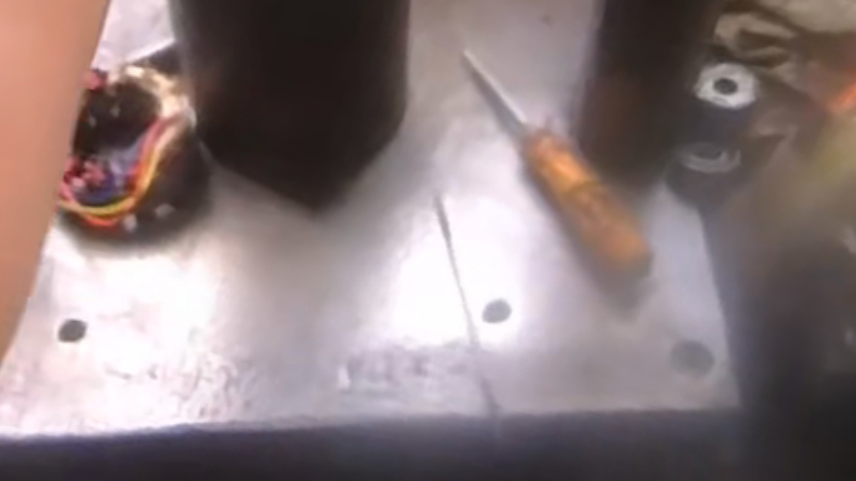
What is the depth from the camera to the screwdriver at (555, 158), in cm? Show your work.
Opposite edges: (468, 51), (635, 283)
True size parallel to the image plane ~ 16.1 cm
Apparent size = sqrt((635 - 468)**2 + (283 - 51)**2) = 286 px
Focal length ~ 1230 px
Depth = focal length * true size / apparent size = 1230 * 16.1 / 286 = 69.2 cm
